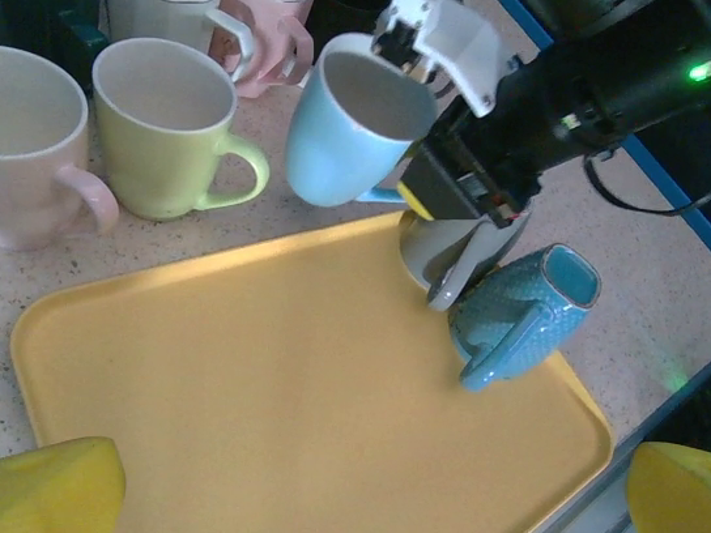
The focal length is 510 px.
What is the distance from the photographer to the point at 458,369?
1.322 ft

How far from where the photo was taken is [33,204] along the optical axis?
28.1cm

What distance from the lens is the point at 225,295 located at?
36.2 centimetres

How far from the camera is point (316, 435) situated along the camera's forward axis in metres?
0.333

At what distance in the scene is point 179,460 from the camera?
294mm

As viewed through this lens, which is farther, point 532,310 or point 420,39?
point 532,310

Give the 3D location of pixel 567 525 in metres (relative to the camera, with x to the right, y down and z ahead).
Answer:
(0.157, 0.192, 0.365)

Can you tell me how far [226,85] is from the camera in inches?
13.02

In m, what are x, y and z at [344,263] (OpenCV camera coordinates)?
(-0.009, -0.002, 0.417)

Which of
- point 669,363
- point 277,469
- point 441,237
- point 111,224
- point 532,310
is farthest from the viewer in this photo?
point 669,363

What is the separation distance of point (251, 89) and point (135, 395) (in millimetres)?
291

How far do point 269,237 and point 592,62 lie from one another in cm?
26.1

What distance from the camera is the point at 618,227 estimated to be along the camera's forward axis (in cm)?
60.3

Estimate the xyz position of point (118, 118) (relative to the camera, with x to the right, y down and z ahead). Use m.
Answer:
(-0.133, -0.083, 0.289)

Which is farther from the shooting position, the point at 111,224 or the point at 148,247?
the point at 148,247

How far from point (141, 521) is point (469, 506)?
210mm

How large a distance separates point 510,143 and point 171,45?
22.3cm

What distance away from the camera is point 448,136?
0.904 feet

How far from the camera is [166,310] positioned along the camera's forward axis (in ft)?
1.116

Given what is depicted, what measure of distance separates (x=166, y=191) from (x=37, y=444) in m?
0.168

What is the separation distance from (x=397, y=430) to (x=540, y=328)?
12.2 centimetres

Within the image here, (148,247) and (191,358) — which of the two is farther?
(148,247)

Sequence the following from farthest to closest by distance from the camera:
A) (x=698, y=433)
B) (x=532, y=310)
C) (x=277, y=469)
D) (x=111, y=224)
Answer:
1. (x=698, y=433)
2. (x=532, y=310)
3. (x=277, y=469)
4. (x=111, y=224)
